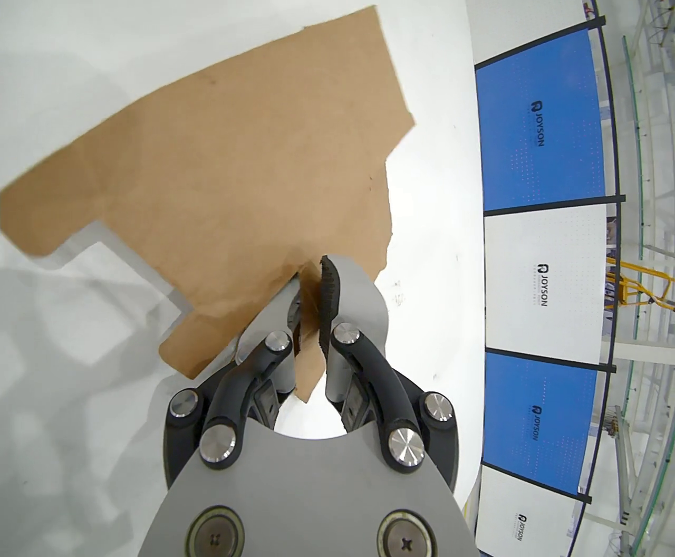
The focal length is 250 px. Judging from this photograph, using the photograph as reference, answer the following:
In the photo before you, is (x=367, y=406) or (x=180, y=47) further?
(x=180, y=47)

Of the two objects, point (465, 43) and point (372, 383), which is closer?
point (372, 383)

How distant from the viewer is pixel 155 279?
0.100 metres

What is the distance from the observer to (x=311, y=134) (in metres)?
0.153

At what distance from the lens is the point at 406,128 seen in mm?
242

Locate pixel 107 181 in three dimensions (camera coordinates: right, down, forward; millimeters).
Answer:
(-75, -32, 88)

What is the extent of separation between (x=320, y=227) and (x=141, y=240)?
95 millimetres

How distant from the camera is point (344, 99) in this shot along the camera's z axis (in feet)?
0.585

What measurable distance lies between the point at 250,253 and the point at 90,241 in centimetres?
6.1

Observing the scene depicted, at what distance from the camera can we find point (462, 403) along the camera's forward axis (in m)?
0.366

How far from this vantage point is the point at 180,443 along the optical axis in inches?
2.48

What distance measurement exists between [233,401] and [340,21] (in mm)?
248

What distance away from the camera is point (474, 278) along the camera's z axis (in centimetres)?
39.7

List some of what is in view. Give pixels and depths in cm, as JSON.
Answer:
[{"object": "carton", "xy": [233, 174], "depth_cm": 11.8}]

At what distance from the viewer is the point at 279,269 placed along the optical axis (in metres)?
0.139

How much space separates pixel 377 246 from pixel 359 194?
0.146 feet

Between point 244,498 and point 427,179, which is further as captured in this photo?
point 427,179

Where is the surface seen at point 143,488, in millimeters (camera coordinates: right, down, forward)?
(-71, 87, 95)
